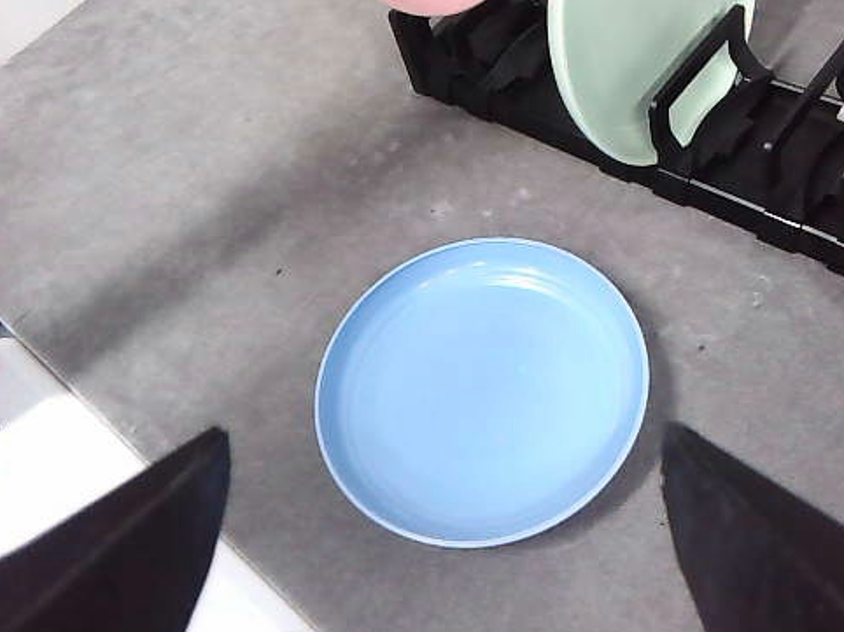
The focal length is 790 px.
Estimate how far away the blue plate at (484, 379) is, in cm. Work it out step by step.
Real size: about 19.4 cm
Opposite edges: (317, 393), (647, 393)
Apparent size = 647 - 317 = 330 px
Depth = focal length * real size / apparent size = 790 * 19.4 / 330 = 46.4 cm
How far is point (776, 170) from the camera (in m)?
0.470
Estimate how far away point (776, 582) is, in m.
0.087
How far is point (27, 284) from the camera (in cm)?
63.8
